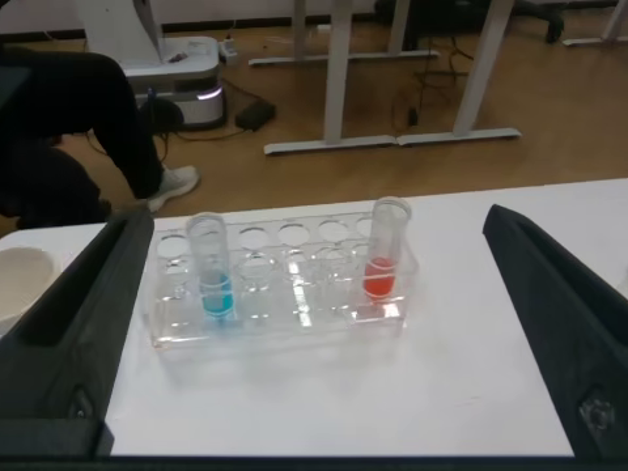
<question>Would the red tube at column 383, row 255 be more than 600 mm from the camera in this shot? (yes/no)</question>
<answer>No.</answer>
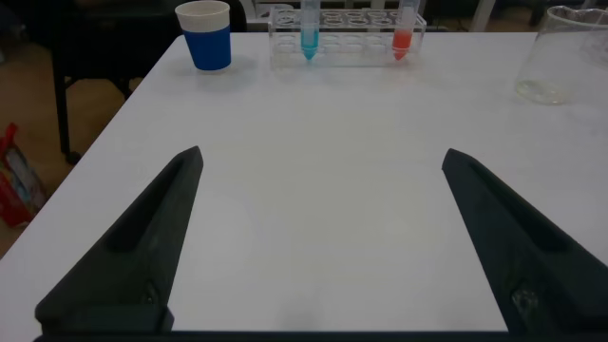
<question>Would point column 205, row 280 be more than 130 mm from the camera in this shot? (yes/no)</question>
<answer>Yes.</answer>
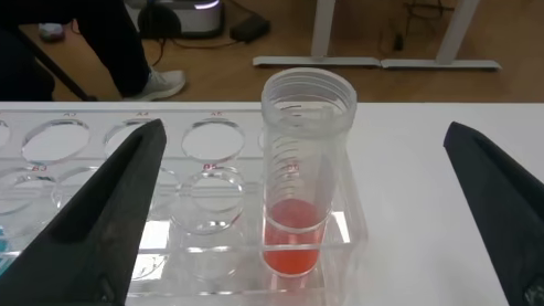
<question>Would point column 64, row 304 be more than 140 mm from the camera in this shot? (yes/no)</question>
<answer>No.</answer>
